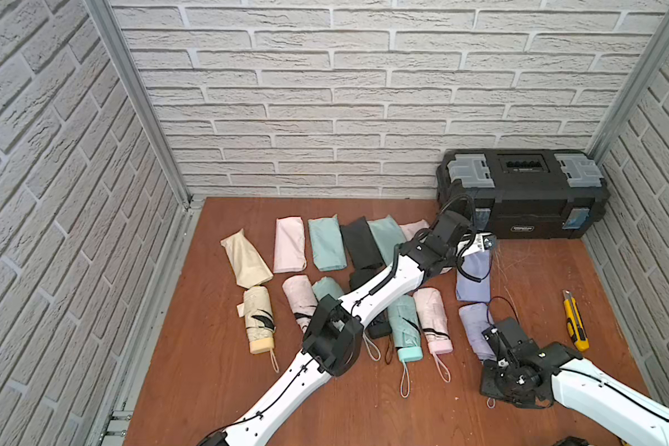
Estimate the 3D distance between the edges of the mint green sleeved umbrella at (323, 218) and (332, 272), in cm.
16.8
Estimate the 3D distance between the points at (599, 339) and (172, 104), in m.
1.192
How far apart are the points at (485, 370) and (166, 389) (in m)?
0.669
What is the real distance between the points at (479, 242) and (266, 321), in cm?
52.1
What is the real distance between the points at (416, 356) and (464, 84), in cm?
66.1
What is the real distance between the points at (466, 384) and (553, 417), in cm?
18.4
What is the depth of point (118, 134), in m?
0.928
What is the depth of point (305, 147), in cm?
113.6
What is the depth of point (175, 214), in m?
1.232
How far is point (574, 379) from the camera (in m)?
0.568
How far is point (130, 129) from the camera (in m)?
0.975
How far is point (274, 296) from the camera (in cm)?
101.4
